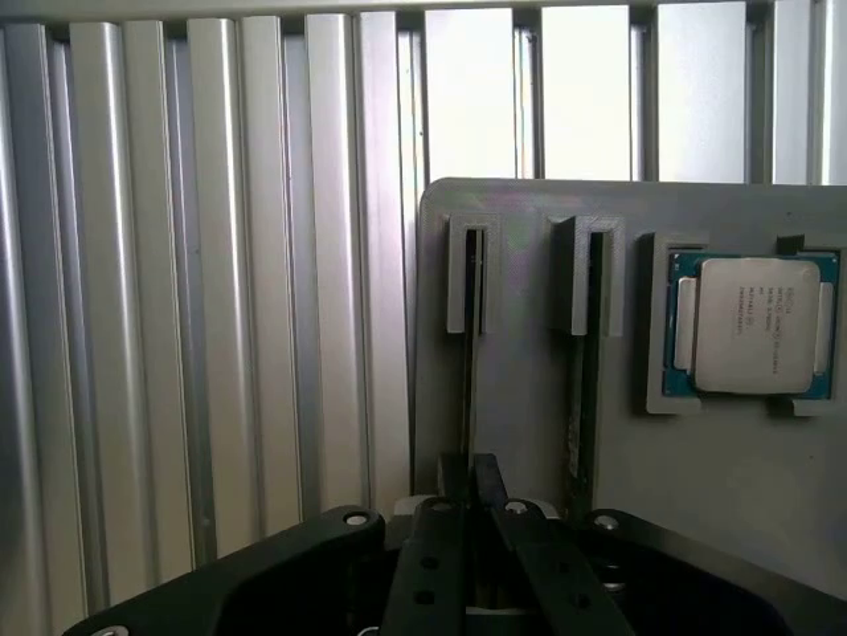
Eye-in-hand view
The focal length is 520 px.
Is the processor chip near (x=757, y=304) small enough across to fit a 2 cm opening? No.
